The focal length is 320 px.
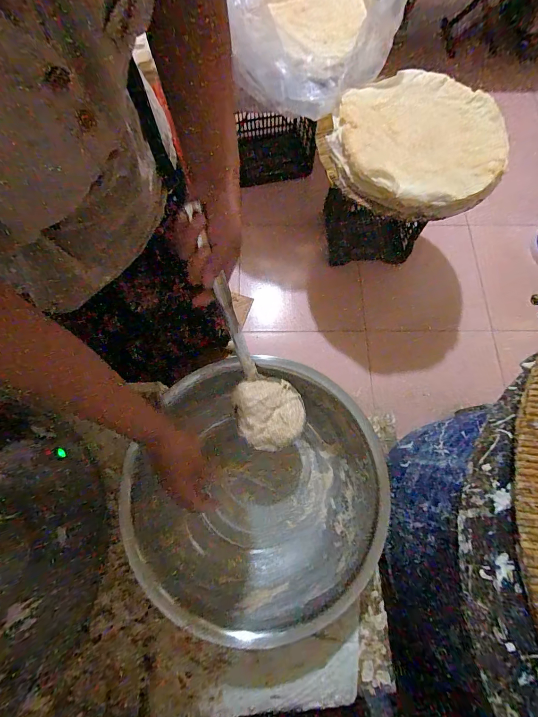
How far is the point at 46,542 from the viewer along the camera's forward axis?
41.6 centimetres

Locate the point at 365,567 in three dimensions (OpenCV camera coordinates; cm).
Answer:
(12.8, 27.8, 42.6)

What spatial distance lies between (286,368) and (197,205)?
265 millimetres

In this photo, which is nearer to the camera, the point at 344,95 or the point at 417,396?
the point at 344,95

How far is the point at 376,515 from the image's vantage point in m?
0.453

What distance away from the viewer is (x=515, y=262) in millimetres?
1368

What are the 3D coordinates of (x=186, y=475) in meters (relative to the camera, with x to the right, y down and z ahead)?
(-0.141, 0.200, 0.547)

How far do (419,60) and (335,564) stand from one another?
94.62 inches

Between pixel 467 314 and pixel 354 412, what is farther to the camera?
pixel 467 314

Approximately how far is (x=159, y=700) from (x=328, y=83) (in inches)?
54.93

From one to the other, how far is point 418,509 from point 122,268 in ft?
2.197

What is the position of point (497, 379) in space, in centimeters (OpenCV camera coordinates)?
(83.9, 7.6, 117.8)

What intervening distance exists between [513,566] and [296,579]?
0.283 m

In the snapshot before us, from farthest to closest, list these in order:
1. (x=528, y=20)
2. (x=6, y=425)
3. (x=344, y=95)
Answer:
1. (x=528, y=20)
2. (x=344, y=95)
3. (x=6, y=425)

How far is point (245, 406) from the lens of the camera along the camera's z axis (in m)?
0.472

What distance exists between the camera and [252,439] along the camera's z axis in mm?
470

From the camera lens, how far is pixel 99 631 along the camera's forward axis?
469 mm

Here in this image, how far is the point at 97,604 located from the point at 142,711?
159 mm

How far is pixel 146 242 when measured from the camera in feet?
1.825

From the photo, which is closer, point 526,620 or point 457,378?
point 526,620

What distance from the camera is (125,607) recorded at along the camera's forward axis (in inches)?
19.14

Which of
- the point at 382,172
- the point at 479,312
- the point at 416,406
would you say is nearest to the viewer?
the point at 382,172

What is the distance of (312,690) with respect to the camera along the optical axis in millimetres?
460
